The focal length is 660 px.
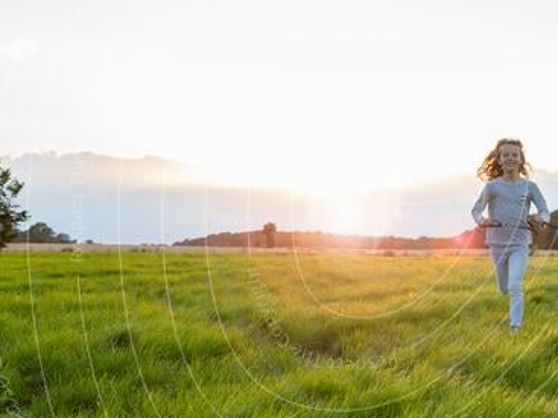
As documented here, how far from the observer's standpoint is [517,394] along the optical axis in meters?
4.68

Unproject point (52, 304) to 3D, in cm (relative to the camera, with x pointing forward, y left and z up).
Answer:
(839, 266, -117)

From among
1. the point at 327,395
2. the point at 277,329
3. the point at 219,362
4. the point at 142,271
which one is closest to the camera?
the point at 327,395

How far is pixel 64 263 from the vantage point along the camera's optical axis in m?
14.2

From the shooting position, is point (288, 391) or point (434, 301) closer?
point (288, 391)

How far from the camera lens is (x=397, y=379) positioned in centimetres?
507

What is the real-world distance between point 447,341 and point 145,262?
1003 cm

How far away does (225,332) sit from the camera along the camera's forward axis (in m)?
6.93

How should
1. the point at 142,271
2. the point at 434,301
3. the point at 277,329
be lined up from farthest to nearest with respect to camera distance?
the point at 142,271 → the point at 434,301 → the point at 277,329

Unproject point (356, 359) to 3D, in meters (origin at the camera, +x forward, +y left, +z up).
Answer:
(6.18, -0.74, -1.44)

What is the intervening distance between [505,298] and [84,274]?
6.89m

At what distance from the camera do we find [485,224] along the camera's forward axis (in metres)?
8.76

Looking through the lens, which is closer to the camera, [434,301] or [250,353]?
[250,353]

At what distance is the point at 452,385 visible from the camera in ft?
16.4

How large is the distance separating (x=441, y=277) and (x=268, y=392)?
7.14 metres

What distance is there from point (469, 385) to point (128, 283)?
7.01m

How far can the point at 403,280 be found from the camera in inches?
419

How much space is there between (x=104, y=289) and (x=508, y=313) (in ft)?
18.4

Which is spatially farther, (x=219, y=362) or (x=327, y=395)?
(x=219, y=362)

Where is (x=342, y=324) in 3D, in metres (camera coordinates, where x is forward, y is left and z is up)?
(7.69, -0.76, -1.37)

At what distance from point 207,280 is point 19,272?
2949 mm

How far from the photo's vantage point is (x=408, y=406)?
4.47 metres

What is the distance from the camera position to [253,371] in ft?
18.1
